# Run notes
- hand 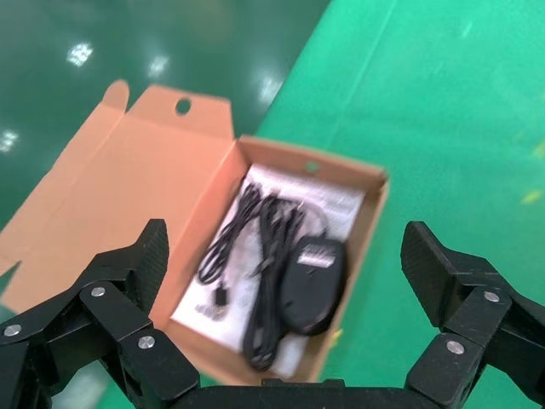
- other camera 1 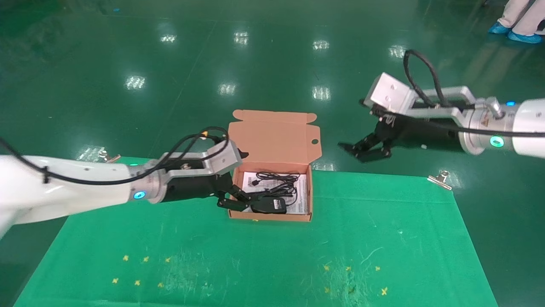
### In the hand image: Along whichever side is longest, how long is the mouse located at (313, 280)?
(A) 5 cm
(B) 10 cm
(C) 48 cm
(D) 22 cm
B

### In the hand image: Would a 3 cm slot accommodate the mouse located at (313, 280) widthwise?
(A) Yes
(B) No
B

